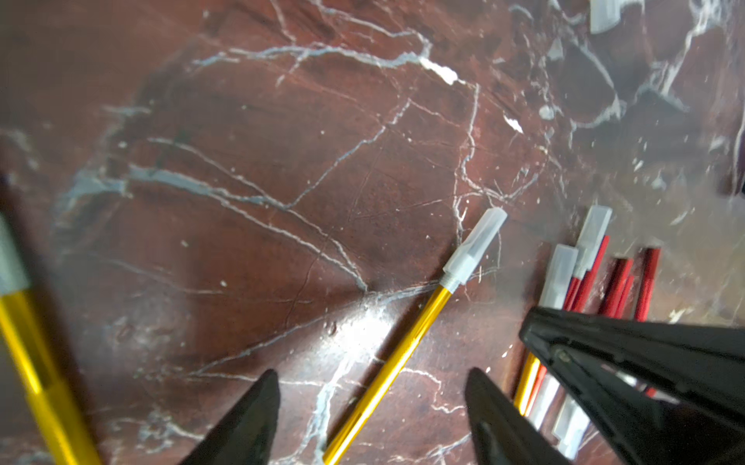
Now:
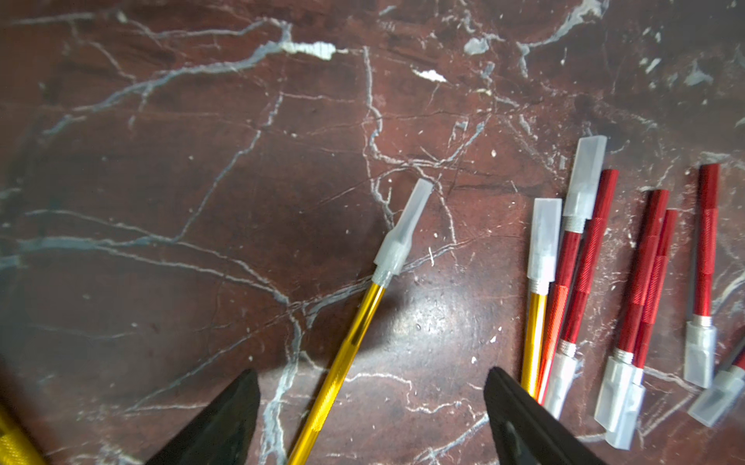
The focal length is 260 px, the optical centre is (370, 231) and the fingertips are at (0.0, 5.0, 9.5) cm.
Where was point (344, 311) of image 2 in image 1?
[407, 308]
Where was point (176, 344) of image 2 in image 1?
[258, 311]
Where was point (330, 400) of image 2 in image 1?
[383, 389]
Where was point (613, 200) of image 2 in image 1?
[602, 259]
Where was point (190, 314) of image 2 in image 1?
[280, 283]
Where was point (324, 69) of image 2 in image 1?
[445, 92]
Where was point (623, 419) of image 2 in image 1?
[573, 435]
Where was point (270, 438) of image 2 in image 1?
[317, 421]
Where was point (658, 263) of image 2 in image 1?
[617, 314]
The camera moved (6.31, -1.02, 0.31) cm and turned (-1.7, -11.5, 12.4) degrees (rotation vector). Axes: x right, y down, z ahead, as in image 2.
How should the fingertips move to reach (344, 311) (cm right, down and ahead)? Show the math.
Match in image 1: (407, 308)
Lens distortion: small
Corrected for the turn = (407, 308) rotated by (1.7, 11.5, -12.4) degrees = (478, 288)
Disparity in x = 478 − 344 = 134 px
Pixels from centre = 478 − 370 = 108 px
Depth = (focal length × move right − pixels from centre × move ahead) / disparity = (260 × 6.31 − 108 × 0.31) / 134 = (1640.6 − 33.48) / 134 = 1607.12 / 134 = 12.0 cm
Right of the camera ≈ -1.2 cm
Down from the camera ≈ 3.5 cm
Offset = (right, down, depth) − fingertips = (-1.2, 3.5, 12.0) − (0.0, 5.0, 9.5) = (-1.2, -1.5, 2.5) cm
Between the fingers? no
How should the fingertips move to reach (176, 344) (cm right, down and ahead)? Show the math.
Match in image 1: (258, 311)
Lens distortion: small
Corrected for the turn = (258, 311) rotated by (1.7, 11.5, -12.4) degrees = (333, 314)
Disparity in x = 333 − 176 = 157 px
Pixels from centre = 333 − 370 = -37 px
Depth = (focal length × move right − pixels from centre × move ahead) / disparity = (260 × 6.31 − (-37) × 0.31) / 157 = (1640.6 − (-11.47)) / 157 = 1652.07 / 157 = 10.5 cm
Right of the camera ≈ -7.8 cm
Down from the camera ≈ 4.3 cm
Offset = (right, down, depth) − fingertips = (-7.8, 4.3, 10.5) − (0.0, 5.0, 9.5) = (-7.8, -0.7, 1.0) cm
Between the fingers? no
